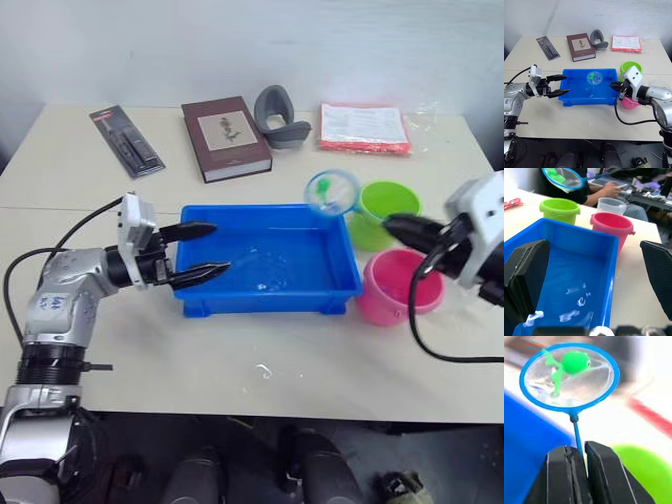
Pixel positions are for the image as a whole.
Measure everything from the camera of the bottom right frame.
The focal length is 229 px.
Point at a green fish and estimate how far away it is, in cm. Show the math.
Position in the image: (571, 363)
Endpoints: (555, 371), (590, 363)
Size in the image = √((590 − 555)² + (371 − 363)²) = 36 px
Real size ≈ 2.8 cm
Depth = focal length × real size ÷ size in the image = 229 × 2.8 ÷ 36 = 17.8 cm
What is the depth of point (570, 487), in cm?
6.4
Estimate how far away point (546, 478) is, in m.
0.068
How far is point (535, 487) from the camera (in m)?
0.068
